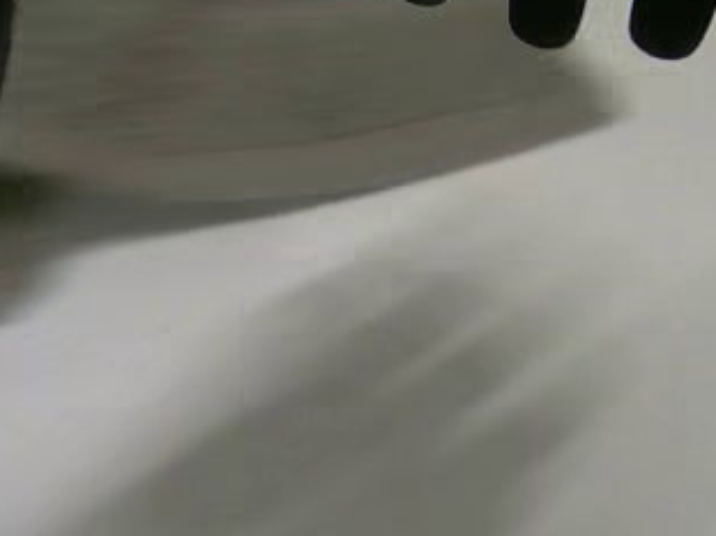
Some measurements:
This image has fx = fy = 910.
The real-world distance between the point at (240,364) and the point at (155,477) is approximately four centimetres.
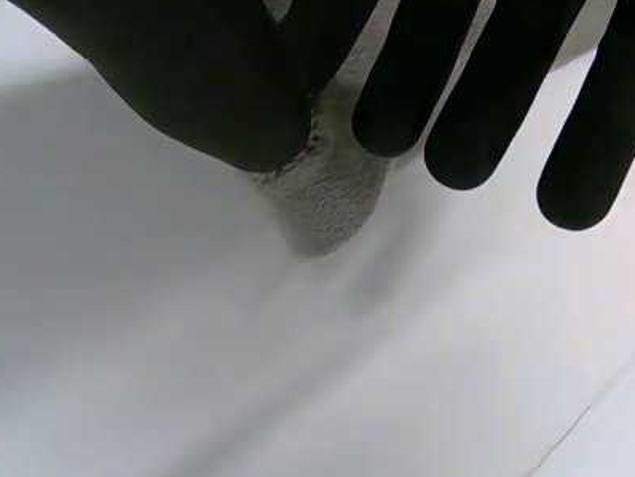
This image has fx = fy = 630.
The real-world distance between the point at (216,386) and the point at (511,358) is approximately eleven centimetres.
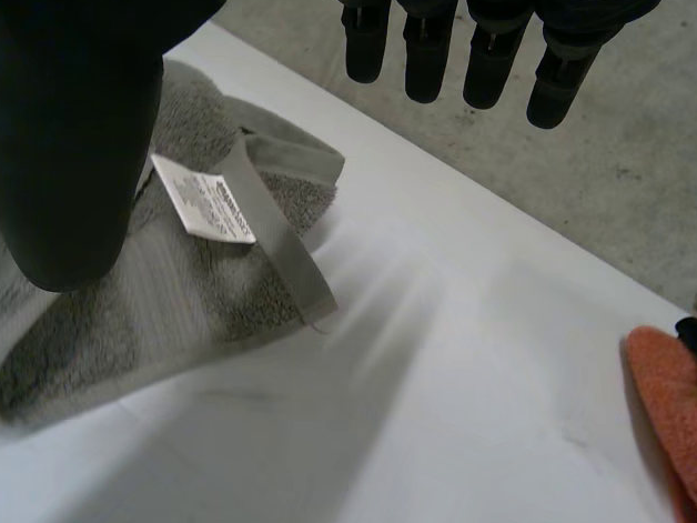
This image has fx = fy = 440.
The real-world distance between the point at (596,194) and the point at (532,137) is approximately eleven centimetres.
